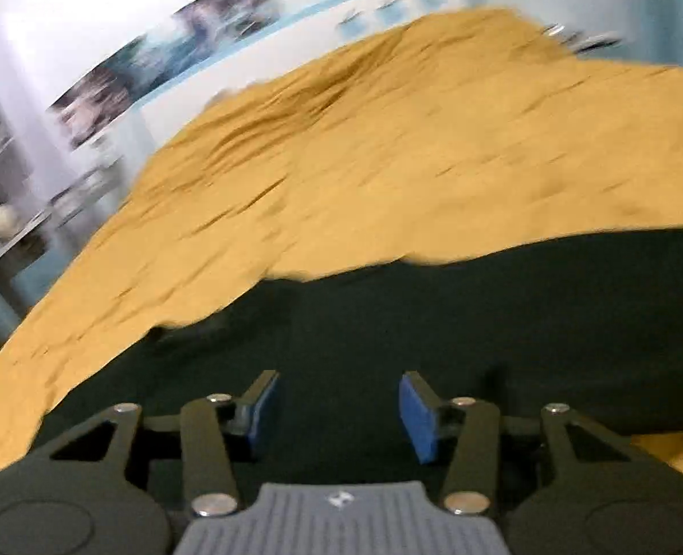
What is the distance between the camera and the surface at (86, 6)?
about 1.5 metres

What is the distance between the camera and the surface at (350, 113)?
about 1.3 metres

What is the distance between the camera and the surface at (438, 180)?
about 0.6 metres

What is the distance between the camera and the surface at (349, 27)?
about 1.6 metres

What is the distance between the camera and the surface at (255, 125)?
about 1.4 metres

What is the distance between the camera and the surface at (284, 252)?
about 0.6 metres

